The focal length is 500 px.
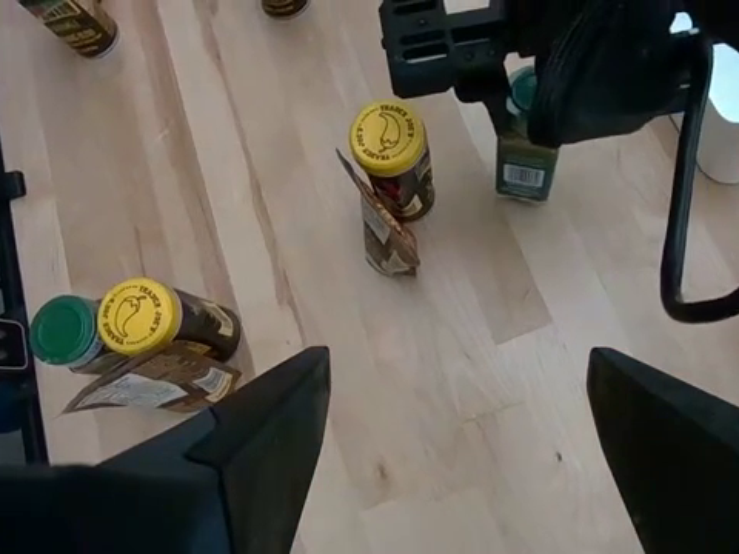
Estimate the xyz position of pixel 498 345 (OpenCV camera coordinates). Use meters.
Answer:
(0.099, 0.053, 0.375)

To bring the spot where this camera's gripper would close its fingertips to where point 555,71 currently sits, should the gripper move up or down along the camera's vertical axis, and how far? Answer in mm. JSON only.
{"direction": "up", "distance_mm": 103}

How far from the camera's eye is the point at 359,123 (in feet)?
1.054

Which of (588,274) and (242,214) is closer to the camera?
(588,274)

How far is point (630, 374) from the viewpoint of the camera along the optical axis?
0.084 meters

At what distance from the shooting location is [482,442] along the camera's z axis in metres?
0.361

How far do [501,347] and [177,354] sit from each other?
0.746ft

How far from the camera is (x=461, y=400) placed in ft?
1.217

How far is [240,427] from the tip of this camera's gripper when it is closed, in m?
0.053

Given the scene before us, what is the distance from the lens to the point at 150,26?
1.688 feet

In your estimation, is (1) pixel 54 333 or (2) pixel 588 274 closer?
(1) pixel 54 333

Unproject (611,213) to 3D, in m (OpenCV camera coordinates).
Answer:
(0.194, -0.051, 0.382)

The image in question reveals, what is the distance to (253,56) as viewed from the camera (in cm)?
48.2

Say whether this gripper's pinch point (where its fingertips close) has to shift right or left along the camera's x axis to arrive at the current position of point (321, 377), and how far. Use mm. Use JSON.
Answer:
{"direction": "left", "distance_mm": 29}

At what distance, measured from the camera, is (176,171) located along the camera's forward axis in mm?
467

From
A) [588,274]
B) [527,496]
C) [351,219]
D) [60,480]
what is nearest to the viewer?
[60,480]

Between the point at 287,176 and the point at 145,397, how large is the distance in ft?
0.692

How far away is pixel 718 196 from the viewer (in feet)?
1.212

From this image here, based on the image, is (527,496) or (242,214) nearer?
(527,496)

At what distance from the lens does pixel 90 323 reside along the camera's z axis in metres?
0.323

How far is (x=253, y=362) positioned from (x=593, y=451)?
10.57 inches

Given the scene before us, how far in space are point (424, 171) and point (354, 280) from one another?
4.29 inches

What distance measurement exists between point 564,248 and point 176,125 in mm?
367

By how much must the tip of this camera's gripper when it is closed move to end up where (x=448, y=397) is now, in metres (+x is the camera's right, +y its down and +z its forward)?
(0.040, 0.073, 0.265)

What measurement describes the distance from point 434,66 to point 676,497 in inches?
8.45

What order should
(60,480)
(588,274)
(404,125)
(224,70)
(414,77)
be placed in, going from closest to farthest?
(60,480)
(414,77)
(404,125)
(588,274)
(224,70)

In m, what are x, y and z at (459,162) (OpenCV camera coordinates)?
(0.077, -0.097, 0.417)
